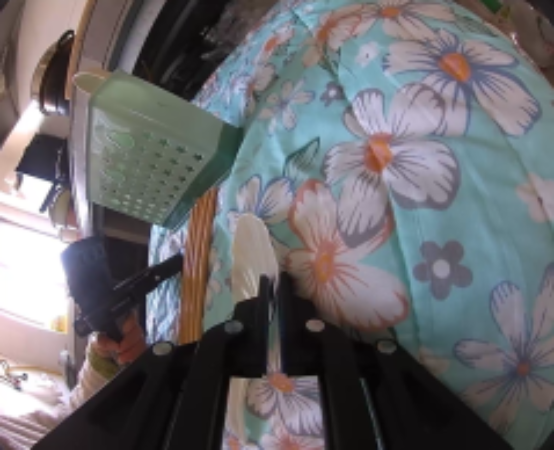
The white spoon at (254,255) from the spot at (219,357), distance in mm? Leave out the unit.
77
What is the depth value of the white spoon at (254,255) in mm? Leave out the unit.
135
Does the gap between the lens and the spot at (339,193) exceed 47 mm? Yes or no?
yes
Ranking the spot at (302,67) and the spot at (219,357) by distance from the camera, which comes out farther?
spot at (302,67)
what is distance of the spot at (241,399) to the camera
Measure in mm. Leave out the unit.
122
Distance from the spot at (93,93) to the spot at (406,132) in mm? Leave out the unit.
207
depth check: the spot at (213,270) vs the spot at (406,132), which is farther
spot at (213,270)
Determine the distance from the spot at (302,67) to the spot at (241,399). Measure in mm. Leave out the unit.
232
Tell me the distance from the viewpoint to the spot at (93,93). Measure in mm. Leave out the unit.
114
